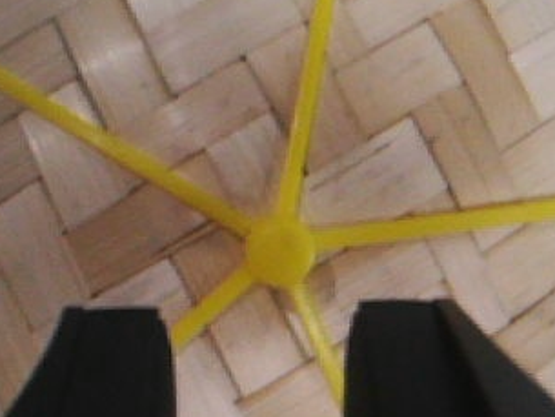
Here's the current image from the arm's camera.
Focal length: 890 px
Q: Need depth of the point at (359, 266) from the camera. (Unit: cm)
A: 19.6 centimetres
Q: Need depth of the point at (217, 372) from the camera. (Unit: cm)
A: 19.6 centimetres
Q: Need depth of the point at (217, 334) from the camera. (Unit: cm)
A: 19.5 centimetres
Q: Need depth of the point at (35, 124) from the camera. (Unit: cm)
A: 19.7 centimetres
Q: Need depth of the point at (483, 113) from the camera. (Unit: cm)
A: 20.4 centimetres
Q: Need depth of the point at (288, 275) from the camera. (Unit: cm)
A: 19.1 centimetres
